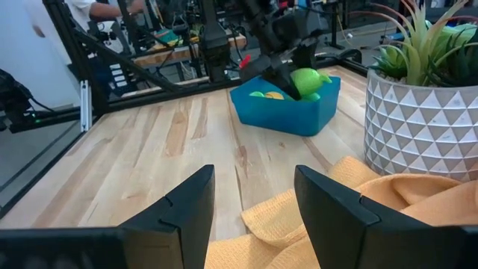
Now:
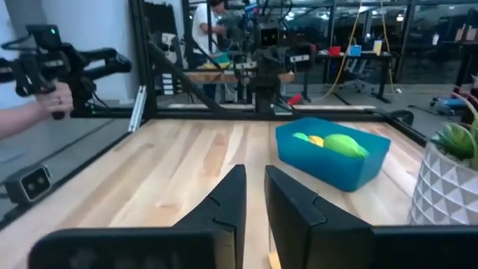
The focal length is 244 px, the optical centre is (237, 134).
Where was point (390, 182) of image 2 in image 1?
[346, 118]
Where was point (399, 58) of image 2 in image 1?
[345, 2]
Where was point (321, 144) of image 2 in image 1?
[278, 98]
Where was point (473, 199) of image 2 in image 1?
[411, 112]
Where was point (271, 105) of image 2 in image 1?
[225, 72]
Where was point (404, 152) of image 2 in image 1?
[357, 89]
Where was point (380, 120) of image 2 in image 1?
[332, 64]
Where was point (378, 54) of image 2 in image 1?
[324, 2]
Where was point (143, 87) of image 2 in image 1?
[85, 81]
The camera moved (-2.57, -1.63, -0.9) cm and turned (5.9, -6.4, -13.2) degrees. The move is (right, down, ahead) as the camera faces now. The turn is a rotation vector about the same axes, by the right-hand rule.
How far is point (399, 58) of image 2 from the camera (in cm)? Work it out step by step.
In image 1: (345, 2)
Lens distortion: small
Corrected for the turn = (345, 2) rotated by (-5.9, 6.4, 13.2) degrees = (399, 57)
Shift in y = 57 - 58 = -1 px, too small to triangulate
Depth by eye ~ 417.7 cm
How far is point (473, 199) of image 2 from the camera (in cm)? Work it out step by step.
In image 1: (411, 112)
Lens distortion: small
Corrected for the turn = (411, 112) rotated by (-5.9, 6.4, 13.2) degrees = (454, 184)
Shift in x = 454 - 473 = -19 px
Pixels from centre = 454 - 237 = 217 px
Depth = (focal length * move right - pixels from centre * move ahead) / shift = (244 * (-2.57) - 217 * (-0.9)) / (-19) = (-627.08 - (-195.3)) / (-19) = -431.78 / (-19) = 22.7 cm
